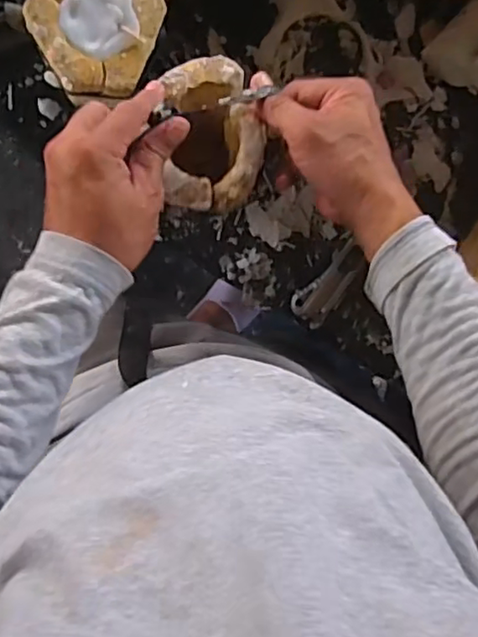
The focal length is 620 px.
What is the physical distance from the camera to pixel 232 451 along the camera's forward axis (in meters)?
0.303

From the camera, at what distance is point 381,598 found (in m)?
0.254

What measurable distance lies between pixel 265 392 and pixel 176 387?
0.167 ft

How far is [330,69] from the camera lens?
581 millimetres

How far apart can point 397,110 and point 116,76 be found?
0.303 meters

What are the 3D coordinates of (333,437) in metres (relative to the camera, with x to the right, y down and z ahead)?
(0.047, 0.057, 0.324)

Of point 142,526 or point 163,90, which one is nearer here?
point 142,526

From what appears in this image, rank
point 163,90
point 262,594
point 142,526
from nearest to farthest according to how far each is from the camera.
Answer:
point 262,594
point 142,526
point 163,90

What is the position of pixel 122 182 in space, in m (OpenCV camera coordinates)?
(-0.073, -0.086, 0.380)

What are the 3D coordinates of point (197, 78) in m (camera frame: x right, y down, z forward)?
(-0.029, -0.171, 0.423)

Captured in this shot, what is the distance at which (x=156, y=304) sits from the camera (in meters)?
1.305

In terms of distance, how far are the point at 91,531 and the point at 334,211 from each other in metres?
0.273

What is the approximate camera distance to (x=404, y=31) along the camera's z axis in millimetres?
575

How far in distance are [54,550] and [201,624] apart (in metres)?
0.071

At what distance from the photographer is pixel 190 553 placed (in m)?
0.259

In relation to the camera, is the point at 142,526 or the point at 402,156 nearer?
the point at 142,526

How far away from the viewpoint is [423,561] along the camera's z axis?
27.4cm

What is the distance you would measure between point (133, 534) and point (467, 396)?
0.219 metres

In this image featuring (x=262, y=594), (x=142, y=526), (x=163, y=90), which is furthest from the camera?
(x=163, y=90)

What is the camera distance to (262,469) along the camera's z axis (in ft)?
0.938

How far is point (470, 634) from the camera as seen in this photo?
0.243 m

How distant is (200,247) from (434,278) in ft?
0.847

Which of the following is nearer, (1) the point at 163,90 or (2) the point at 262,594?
(2) the point at 262,594
